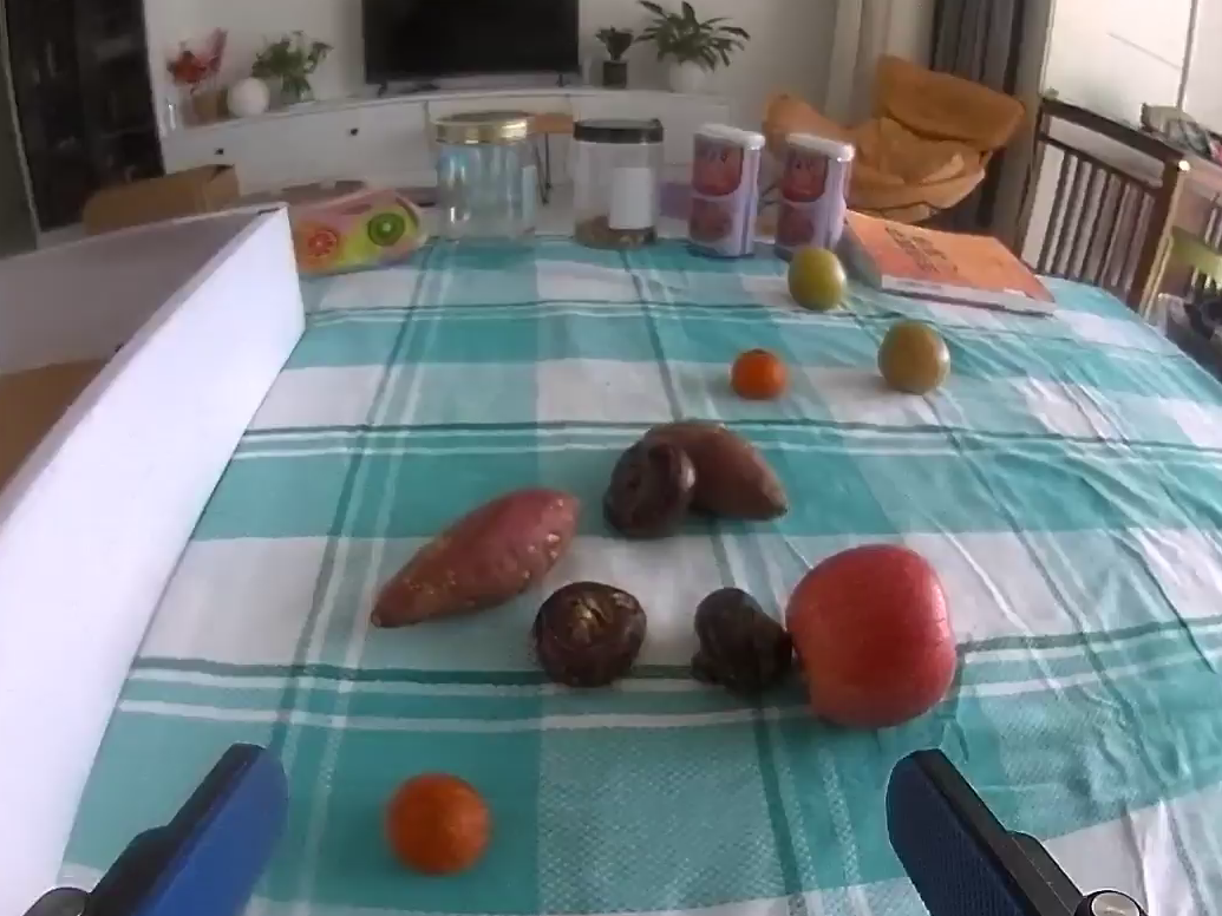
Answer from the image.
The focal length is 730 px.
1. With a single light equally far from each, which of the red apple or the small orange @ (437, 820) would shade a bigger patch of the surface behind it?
the red apple
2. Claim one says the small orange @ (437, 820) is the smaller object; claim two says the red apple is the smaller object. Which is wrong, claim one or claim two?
claim two
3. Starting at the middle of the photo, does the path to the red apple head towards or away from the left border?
away from
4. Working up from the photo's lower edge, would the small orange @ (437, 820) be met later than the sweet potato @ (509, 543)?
no
